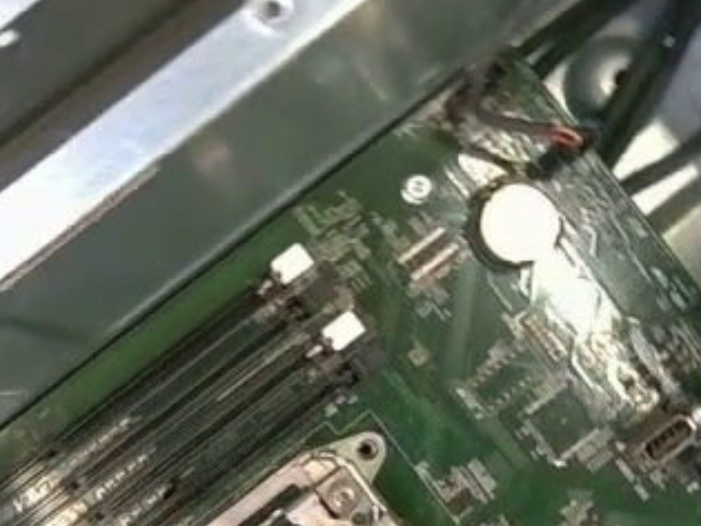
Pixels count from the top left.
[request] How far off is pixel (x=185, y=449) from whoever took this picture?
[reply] About 22.3 centimetres.
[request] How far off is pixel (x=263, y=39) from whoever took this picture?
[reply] About 8.7 centimetres.
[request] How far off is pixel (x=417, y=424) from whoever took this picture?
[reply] About 23.2 centimetres.
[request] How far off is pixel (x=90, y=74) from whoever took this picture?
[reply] About 8.4 centimetres.
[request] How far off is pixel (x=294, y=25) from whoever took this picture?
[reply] About 8.8 centimetres.
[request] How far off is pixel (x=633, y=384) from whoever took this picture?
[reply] About 24.0 centimetres.
